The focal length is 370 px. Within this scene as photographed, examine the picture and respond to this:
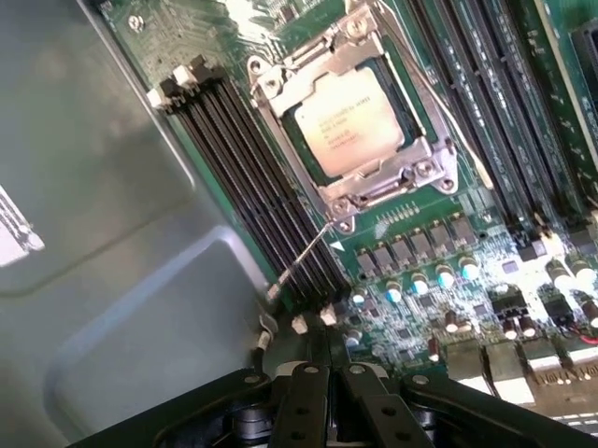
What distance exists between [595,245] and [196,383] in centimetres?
19.1

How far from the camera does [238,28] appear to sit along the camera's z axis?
0.581 feet

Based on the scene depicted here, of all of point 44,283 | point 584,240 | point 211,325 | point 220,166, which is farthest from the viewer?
point 220,166

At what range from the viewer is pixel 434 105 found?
16.3cm

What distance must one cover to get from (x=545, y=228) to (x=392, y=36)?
4.19 inches

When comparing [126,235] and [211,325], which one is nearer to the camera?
[126,235]

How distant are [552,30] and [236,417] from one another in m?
0.151

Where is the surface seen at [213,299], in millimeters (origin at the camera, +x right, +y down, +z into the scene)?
(-45, 37, 193)

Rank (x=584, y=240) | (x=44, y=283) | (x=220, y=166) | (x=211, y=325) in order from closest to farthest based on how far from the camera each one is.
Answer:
(x=44, y=283) < (x=584, y=240) < (x=211, y=325) < (x=220, y=166)

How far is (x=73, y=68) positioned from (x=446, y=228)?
0.635 feet

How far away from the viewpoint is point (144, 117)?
198mm

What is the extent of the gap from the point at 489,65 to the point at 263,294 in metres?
0.169

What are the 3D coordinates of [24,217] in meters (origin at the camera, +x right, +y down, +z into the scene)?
(-0.096, -0.004, 0.128)

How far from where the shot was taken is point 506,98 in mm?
153

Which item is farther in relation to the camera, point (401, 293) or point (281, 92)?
point (401, 293)

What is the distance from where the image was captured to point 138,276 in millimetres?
158

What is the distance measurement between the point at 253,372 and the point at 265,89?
5.21 inches

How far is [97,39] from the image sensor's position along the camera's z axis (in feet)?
0.625

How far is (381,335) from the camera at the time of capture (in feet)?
0.737

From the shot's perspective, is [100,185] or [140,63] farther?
[140,63]

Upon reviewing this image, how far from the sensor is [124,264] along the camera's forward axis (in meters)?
0.154

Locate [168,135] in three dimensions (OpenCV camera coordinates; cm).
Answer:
(-7.3, -5.2, 20.7)

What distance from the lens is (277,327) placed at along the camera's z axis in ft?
0.742
